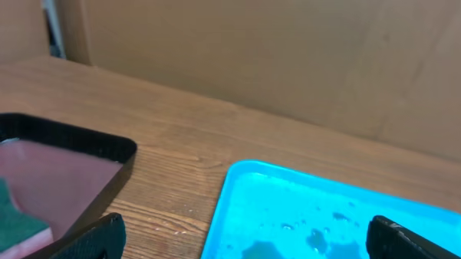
In the wrist-mounted camera's frame, is an up or a down shift needed to point at the sponge?

down

Would a 6.6 centimetres advance of the TCP along its approach vector fall short of the sponge? Reply YES or NO.

YES

whats the distance to the light blue plate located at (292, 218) from the gripper fingers
Roughly is fine.

about 25 centimetres

how far left-right is the sponge relative to the hand
Roughly is fine.

left 19 centimetres

